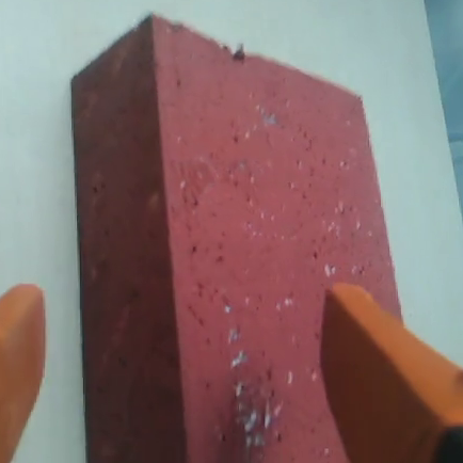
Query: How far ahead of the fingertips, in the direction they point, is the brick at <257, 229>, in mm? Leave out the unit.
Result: 44
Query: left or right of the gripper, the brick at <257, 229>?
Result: right
